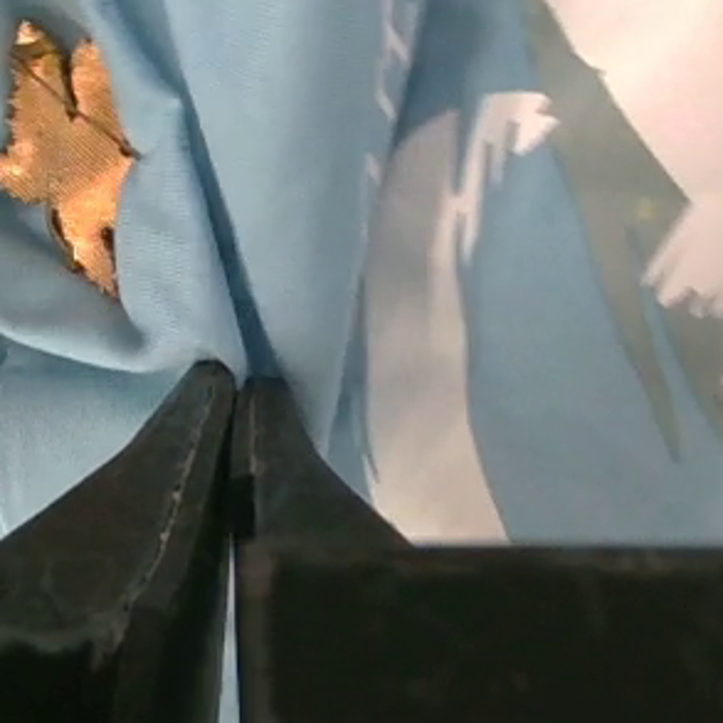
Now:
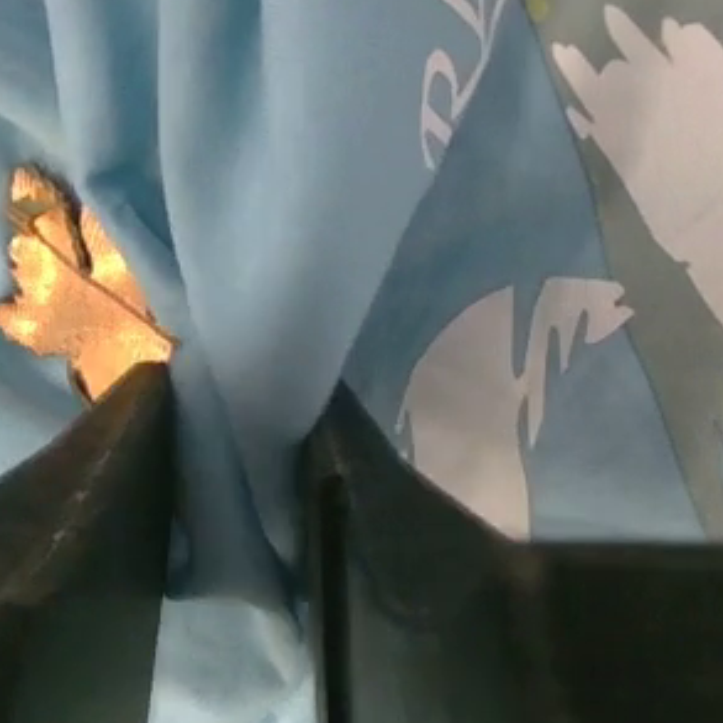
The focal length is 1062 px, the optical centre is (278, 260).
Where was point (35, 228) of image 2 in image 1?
[33, 71]
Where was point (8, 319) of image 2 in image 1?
[0, 168]
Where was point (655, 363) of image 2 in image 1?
[576, 177]
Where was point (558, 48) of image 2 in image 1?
out of view
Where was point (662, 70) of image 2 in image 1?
out of view
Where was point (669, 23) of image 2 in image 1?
out of view
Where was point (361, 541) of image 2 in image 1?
on the gripper
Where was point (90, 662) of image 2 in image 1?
on the gripper
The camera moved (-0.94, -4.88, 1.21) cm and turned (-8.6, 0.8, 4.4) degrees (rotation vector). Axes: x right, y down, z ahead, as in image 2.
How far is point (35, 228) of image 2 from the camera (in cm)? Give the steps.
Same point in image 1: (33, 71)
Lens distortion: small
With the camera's turn undone = (33, 71) rotated by (8.6, -0.8, -4.4) degrees = (-13, -79)
Parallax in y = -79 - 228 = -307 px
Pixels from centre = -79 - 260 = -339 px
Depth = (focal length * move down - pixels from centre * move ahead) / parallax = (1062 * (-4.88) - (-339) * 1.21) / (-307) = (-5182.56 - (-410.19)) / (-307) = -4772.37 / (-307) = 15.5 cm
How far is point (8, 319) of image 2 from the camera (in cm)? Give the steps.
Same point in image 1: (0, 168)
Lens distortion: small
With the camera's turn undone = (0, 168) rotated by (8.6, -0.8, -4.4) degrees = (-35, 27)
Parallax in y = 27 - 319 = -292 px
Pixels from centre = 27 - 260 = -233 px
Depth = (focal length * move down - pixels from centre * move ahead) / parallax = (1062 * (-4.88) - (-233) * 1.21) / (-292) = (-5182.56 - (-281.93)) / (-292) = -4900.63 / (-292) = 16.8 cm
